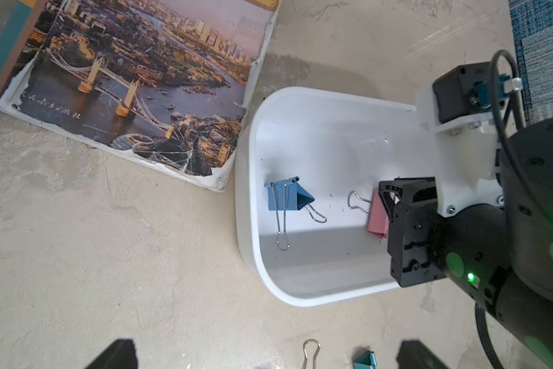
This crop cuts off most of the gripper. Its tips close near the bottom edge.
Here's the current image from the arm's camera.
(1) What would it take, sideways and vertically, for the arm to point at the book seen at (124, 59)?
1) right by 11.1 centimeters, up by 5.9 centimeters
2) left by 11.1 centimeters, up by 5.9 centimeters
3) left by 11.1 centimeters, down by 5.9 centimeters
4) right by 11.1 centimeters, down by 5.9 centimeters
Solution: 2)
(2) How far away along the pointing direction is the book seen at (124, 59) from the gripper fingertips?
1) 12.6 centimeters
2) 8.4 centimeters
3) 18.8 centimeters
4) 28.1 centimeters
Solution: 3)
